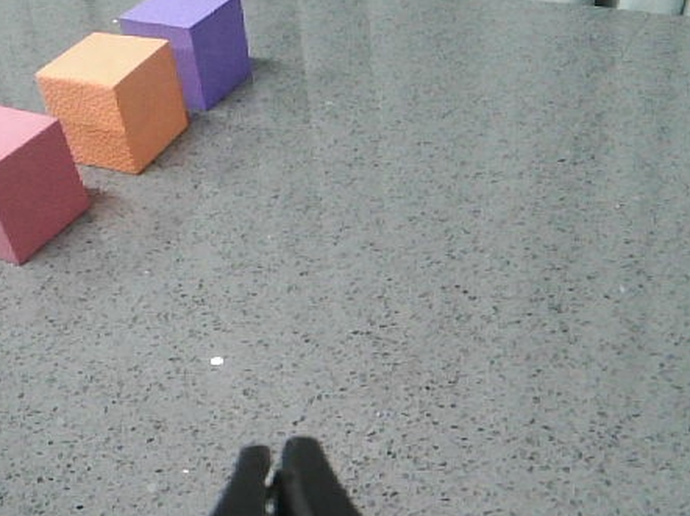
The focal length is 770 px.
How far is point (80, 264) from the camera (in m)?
0.417
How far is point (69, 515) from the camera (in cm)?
29.8
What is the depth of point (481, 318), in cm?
35.1
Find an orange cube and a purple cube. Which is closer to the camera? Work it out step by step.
Orange cube: pixel (111, 89), depth ≈ 44.3 cm
Purple cube: pixel (200, 19), depth ≈ 49.9 cm
Depths: 44.3 < 49.9
Closer: orange cube
